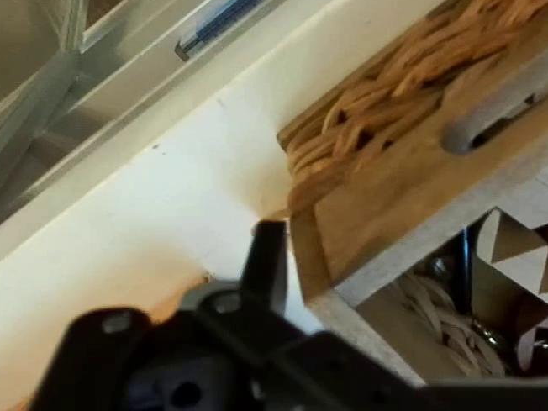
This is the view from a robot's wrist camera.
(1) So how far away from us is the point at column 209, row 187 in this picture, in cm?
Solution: Its depth is about 28.4 cm.
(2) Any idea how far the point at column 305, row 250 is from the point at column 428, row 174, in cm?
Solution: Around 4.6 cm.
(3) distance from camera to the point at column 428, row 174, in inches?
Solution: About 6.9 in from the camera.
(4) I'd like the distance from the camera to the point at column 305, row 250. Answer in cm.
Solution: 19.4 cm.
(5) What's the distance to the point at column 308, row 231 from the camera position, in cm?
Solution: 20.1 cm, roughly.
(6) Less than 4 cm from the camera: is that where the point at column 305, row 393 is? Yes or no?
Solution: no
